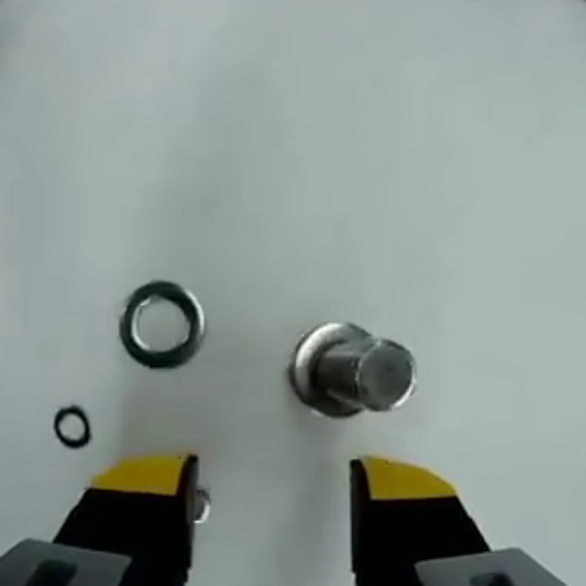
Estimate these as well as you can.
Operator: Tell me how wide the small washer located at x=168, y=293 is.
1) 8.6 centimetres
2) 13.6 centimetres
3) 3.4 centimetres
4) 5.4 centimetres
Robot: 3
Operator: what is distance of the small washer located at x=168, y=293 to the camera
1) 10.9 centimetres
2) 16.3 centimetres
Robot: 2
